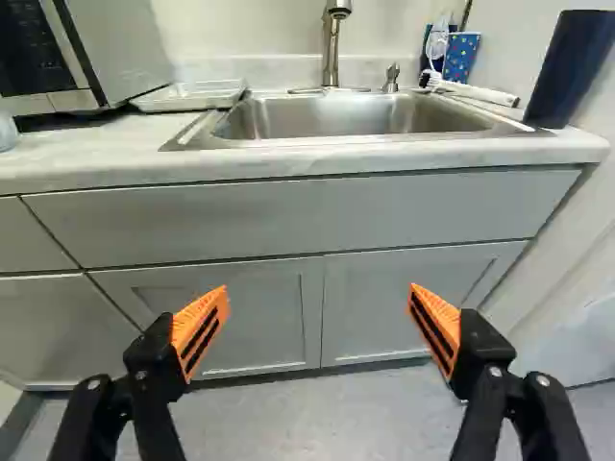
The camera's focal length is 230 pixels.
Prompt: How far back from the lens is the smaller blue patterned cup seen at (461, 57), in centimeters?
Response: ~62.6 centimeters

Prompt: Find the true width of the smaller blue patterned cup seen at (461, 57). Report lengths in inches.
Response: ~3.2 inches

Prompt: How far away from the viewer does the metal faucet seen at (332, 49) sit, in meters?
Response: ~0.635 meters

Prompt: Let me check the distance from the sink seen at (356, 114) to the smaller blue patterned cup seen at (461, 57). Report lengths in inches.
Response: ~12.5 inches

